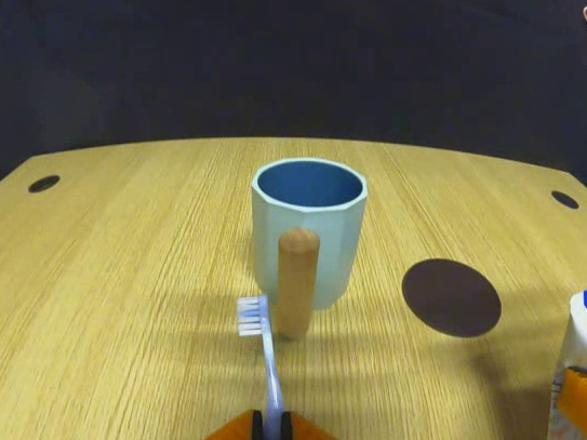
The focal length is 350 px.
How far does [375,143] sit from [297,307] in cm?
43.3

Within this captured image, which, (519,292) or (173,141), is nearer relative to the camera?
(519,292)

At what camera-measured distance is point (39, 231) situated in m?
0.361

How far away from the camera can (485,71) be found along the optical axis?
1.497ft

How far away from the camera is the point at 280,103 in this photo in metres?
0.523

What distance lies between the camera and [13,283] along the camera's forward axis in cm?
28.1

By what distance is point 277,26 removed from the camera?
1.405ft

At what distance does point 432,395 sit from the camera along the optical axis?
0.207m

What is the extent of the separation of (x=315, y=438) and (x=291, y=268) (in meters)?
0.114

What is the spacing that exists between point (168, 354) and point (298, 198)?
17.7cm

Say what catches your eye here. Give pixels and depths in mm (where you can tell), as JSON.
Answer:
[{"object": "toothbrush", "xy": [267, 365]}, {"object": "wooden desktop", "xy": [44, 361], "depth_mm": 209}, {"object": "dark round coaster", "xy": [452, 297], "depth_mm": 289}, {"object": "cup", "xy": [307, 231]}]

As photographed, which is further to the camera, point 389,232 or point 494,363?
point 389,232

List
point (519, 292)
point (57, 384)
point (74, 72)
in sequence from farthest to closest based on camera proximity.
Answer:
point (74, 72) → point (519, 292) → point (57, 384)

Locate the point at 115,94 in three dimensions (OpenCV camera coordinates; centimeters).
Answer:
(-28.8, -25.2, 49.1)

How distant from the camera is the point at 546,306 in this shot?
282 mm

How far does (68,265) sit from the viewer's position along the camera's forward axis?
0.310 metres

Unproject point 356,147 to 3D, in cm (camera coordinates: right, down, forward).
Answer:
(10.3, -13.7, 55.4)

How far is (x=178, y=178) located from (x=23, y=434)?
1.310 ft
